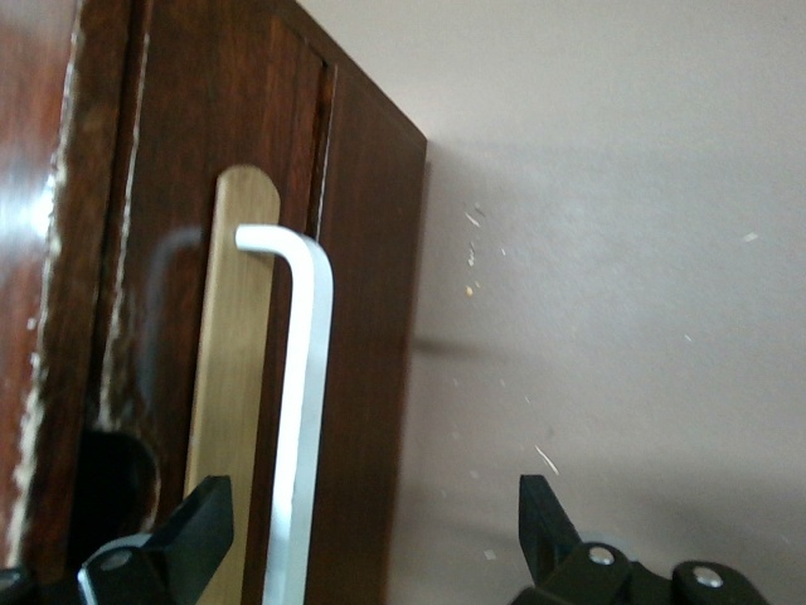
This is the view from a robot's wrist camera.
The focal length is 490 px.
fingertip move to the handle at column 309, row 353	0.018m to the left, 0.051m up, 0.017m back
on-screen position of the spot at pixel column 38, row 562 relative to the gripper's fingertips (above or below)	below
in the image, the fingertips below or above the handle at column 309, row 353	below
